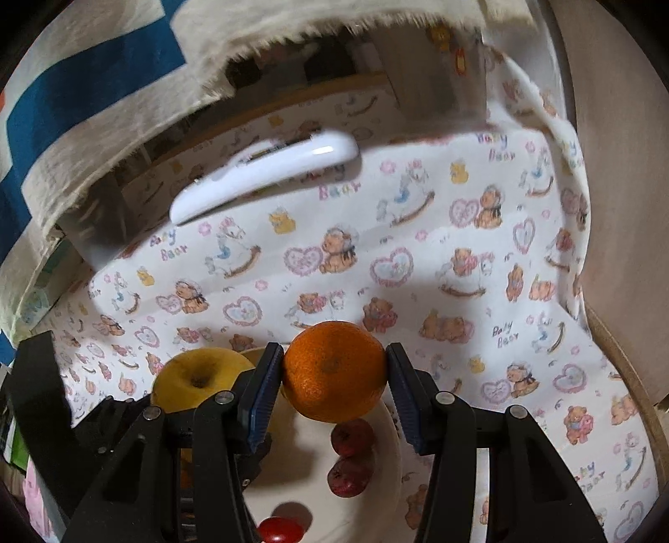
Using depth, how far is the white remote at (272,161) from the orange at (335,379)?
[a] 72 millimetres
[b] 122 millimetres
[b]
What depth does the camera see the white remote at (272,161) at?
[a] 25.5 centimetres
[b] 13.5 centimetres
[b]
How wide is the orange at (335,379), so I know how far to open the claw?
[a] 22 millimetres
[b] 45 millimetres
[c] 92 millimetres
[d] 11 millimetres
[b]
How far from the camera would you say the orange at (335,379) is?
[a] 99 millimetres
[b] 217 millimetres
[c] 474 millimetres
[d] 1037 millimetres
[a]
